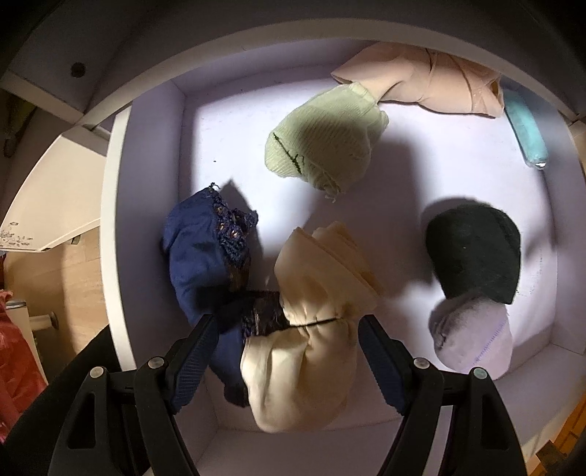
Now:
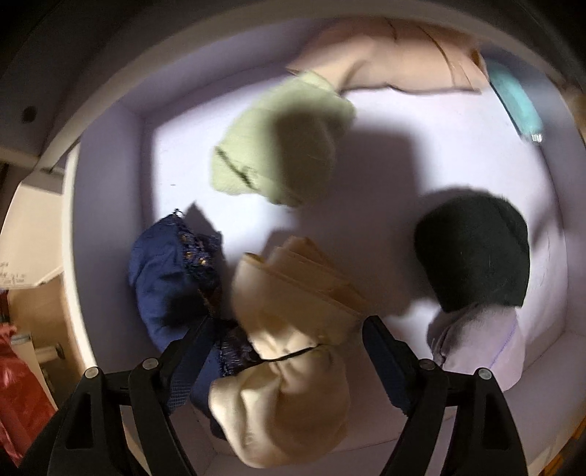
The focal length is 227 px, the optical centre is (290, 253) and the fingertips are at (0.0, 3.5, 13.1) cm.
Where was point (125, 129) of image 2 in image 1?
[169, 102]
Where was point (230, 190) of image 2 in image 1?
[280, 171]
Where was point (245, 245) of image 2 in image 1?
[278, 225]
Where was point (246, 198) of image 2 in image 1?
[288, 181]
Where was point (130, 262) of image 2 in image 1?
[165, 229]
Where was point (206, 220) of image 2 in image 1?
[242, 198]
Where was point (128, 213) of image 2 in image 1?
[166, 182]
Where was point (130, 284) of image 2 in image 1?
[164, 250]
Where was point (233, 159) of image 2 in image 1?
[287, 145]
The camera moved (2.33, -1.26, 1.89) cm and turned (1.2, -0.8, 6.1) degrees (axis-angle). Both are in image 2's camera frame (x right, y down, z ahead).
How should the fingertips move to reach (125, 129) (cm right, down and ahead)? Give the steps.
In image 1: (169, 102)
Lens distortion: too large to triangulate
Estimated depth ~ 14.4 cm
Right of the camera ~ -15.3 cm
Down from the camera ~ -11.5 cm
Offset = (right, down, depth) - fingertips = (-15.3, -11.5, 14.4) - (0.0, 3.5, 13.1) = (-15.3, -15.0, 1.3) cm
Would closing now pinch that exact spot? no
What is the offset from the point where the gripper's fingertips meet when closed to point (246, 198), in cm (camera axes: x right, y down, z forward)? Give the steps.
In image 1: (288, 181)
Lens distortion: small
Corrected for the turn = (288, 181) rotated by (-1.2, 0.8, -6.1) degrees = (284, 187)
Shift in x = 284 - 246 = 38 px
Pixels from centre = 284 - 290 = -6 px
Depth = (focal length * move right - pixels from centre * move ahead) / shift = (227 * 2.33 - (-6) * 1.89) / 38 = (528.91 - (-11.34)) / 38 = 540.25 / 38 = 14.2 cm
Right of the camera ~ -2.8 cm
Down from the camera ~ -3.6 cm
Offset = (right, down, depth) - fingertips = (-2.8, -3.6, 14.2) - (0.0, 3.5, 13.1) = (-2.8, -7.1, 1.1) cm
Would closing now pinch that exact spot? no
